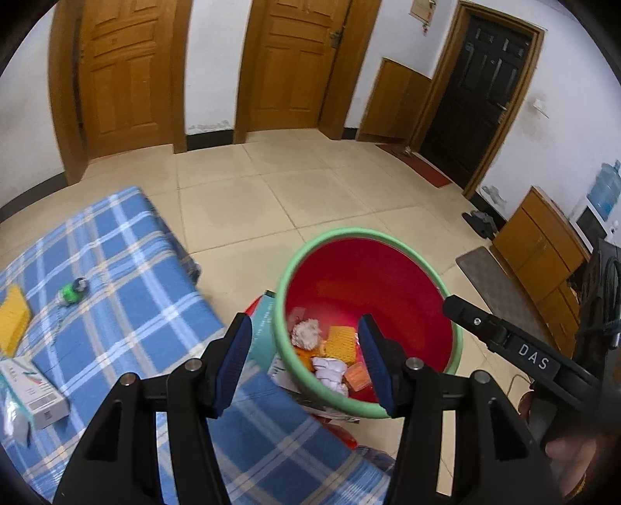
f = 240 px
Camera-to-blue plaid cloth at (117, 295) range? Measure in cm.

Looks like 18.1 centimeters.

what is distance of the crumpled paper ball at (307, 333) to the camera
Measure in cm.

42.0 centimeters from the camera.

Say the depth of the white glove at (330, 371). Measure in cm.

The camera is 37.9 centimeters from the white glove at (330, 371).

